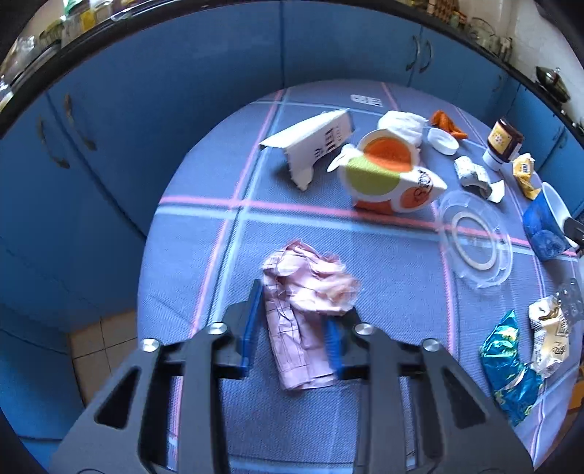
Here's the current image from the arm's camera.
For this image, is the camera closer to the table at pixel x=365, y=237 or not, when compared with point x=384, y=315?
No.
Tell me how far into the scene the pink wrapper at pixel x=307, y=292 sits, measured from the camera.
99 mm.
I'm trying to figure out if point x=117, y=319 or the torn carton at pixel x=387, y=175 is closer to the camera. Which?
The torn carton at pixel x=387, y=175.
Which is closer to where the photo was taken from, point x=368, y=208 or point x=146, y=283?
Point x=146, y=283.
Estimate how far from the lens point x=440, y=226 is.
151 mm.
